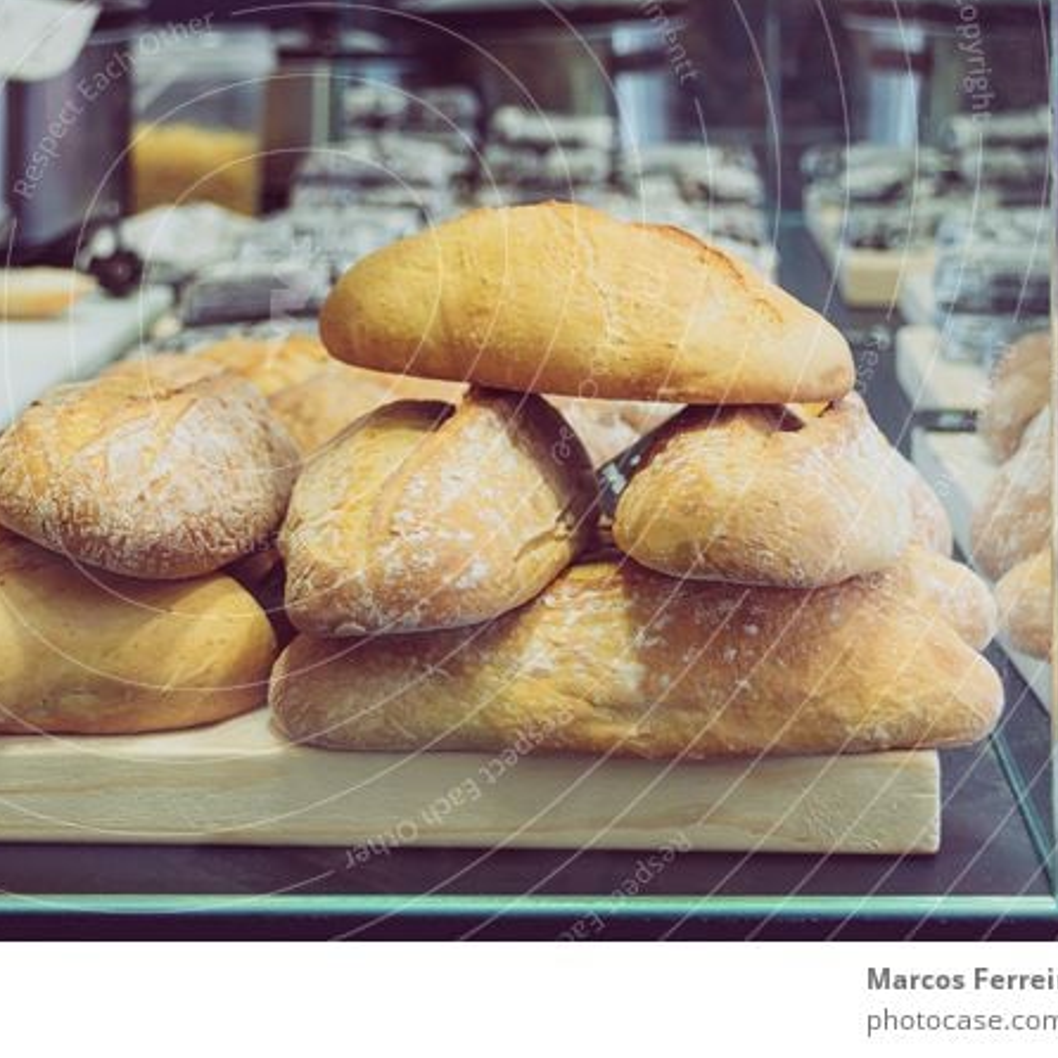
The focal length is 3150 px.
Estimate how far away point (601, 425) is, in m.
1.18
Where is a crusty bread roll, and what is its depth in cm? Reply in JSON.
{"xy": [655, 677], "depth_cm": 110.7}
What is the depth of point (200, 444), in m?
1.14
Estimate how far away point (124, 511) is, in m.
1.11
